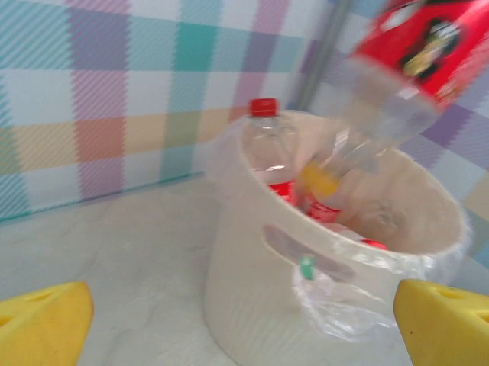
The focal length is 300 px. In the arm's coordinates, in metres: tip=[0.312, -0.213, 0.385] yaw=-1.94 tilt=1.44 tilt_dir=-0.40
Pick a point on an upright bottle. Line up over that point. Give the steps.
Upright bottle: at (267, 156)
Where the gripper would land: below the picture
Gap right in the picture ≈ 0.050 m
Gap up in the picture ≈ 0.240 m
Picture right, in the arm's axes = (cos(yaw), sin(yaw)) = (cos(-1.94), sin(-1.94)) = (-0.361, -0.933)
Picture up, in the arm's axes = (-sin(yaw), cos(yaw)) = (0.933, -0.361)
Move = gap right × picture right + gap up × picture up = 0.050 × (-0.361, -0.933) + 0.240 × (0.933, -0.361) = (0.206, -0.133) m
Target = tip + move = (0.312, -0.213) + (0.206, -0.133) = (0.518, -0.346) m
Distance to move = √(0.206² + (-0.133)²) = 0.245 m
Lined up already (within 0.02 m)? 0.245 ≥ 0.02, so no
